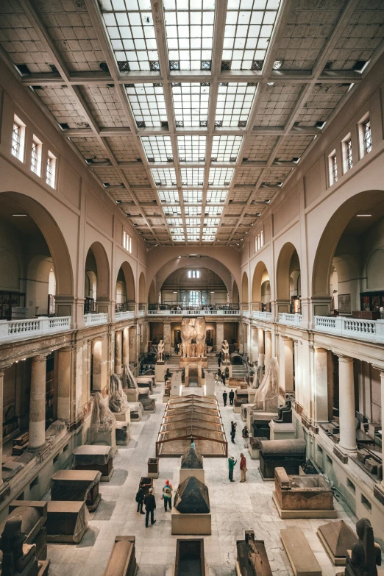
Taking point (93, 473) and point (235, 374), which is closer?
point (93, 473)

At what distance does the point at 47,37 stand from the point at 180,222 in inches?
722

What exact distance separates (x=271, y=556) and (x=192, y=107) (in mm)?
14086

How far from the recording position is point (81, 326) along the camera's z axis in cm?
1462

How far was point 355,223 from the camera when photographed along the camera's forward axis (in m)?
14.5

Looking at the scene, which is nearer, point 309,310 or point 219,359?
point 309,310

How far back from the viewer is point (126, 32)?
27.3ft

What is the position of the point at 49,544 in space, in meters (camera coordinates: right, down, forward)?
(-3.84, 6.91, 8.48)

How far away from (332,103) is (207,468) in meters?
14.3

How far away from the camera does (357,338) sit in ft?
31.9

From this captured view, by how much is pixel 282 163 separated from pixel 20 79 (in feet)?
37.1

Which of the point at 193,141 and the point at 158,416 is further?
the point at 158,416

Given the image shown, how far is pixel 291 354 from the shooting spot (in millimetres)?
18469

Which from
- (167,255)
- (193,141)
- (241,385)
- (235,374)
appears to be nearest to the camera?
(193,141)

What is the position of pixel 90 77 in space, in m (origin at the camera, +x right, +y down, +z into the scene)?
(-3.10, -6.44, 9.62)

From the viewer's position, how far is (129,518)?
9.55 m

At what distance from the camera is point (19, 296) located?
51.4 feet

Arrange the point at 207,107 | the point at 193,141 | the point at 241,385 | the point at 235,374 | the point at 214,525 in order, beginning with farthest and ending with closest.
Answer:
the point at 235,374 > the point at 241,385 > the point at 193,141 > the point at 207,107 > the point at 214,525

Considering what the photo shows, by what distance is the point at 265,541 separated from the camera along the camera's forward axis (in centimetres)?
852

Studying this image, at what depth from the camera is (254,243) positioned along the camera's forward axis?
88.8ft

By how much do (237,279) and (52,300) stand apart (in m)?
20.9

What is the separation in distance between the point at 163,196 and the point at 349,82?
12.8m

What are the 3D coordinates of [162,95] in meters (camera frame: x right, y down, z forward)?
(-1.03, -6.64, 10.83)
